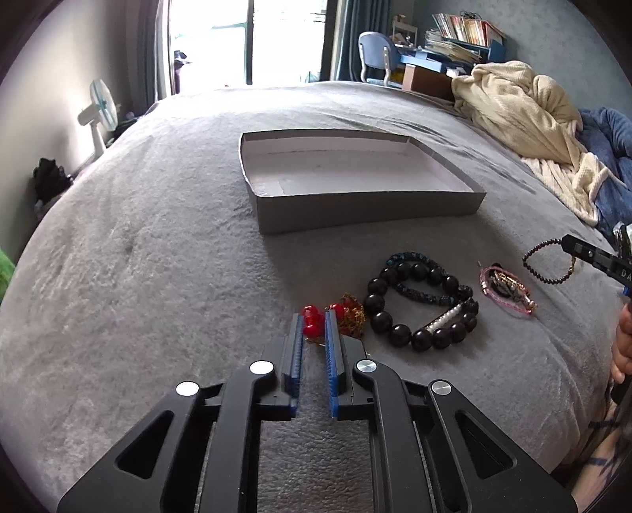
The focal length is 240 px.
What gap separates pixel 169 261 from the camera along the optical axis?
0.17m

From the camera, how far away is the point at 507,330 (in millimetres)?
146

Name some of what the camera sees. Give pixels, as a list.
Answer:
- fan (101, 109)
- large black bead bracelet (421, 302)
- cream blanket (525, 111)

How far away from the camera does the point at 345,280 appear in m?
0.18

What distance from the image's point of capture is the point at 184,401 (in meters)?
0.05

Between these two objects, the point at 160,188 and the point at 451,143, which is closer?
the point at 160,188

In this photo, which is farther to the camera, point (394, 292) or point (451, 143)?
point (451, 143)

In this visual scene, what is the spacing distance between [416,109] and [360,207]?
87.5cm

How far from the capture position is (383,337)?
0.14 meters

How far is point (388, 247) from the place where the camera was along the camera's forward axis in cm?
20.8

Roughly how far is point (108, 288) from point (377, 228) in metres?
0.25

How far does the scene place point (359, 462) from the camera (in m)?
0.09

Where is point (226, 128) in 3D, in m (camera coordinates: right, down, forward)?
(-0.176, -0.260, 0.405)

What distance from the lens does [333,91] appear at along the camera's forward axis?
0.79 metres

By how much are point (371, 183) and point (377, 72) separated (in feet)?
5.11

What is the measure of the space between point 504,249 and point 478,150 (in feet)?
1.79

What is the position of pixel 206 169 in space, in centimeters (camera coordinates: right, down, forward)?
(-14.6, -12.1, 28.5)

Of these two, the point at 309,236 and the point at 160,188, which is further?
the point at 160,188
